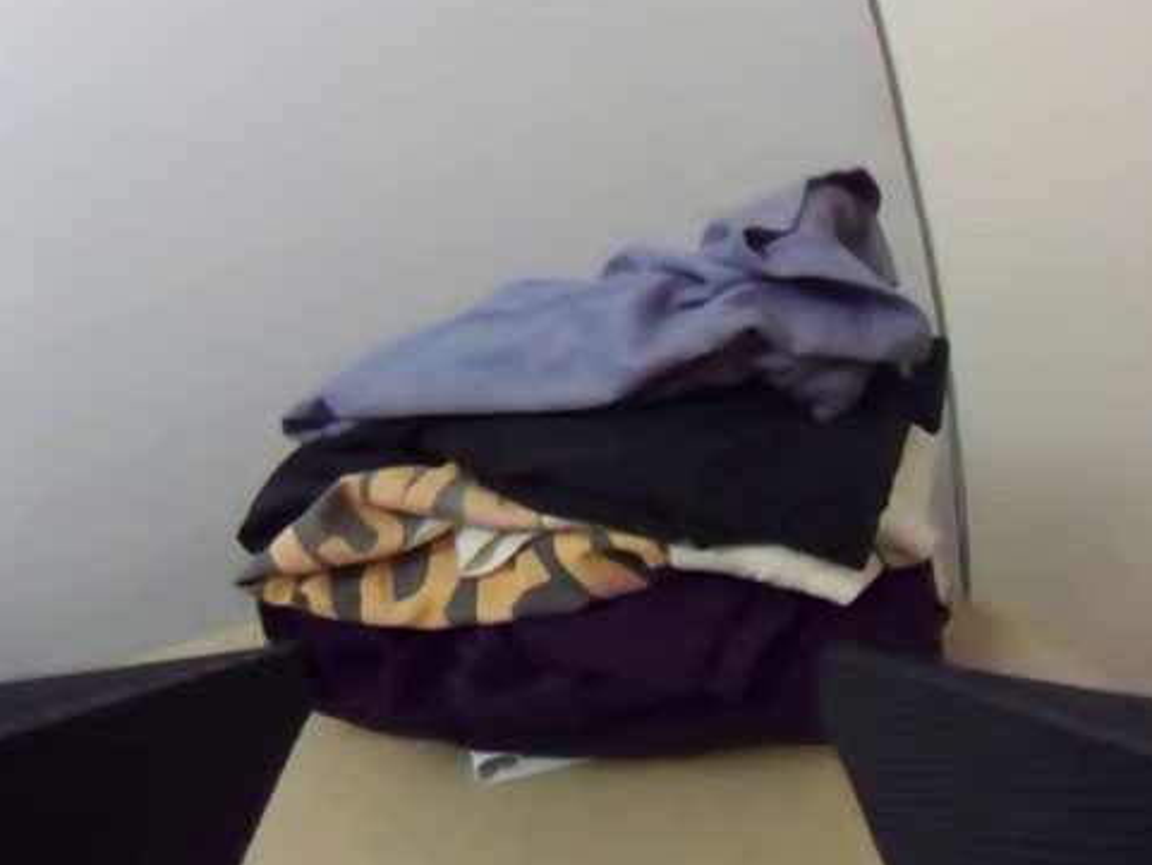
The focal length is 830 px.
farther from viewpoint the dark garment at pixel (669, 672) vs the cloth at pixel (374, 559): cloth
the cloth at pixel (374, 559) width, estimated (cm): 6.8
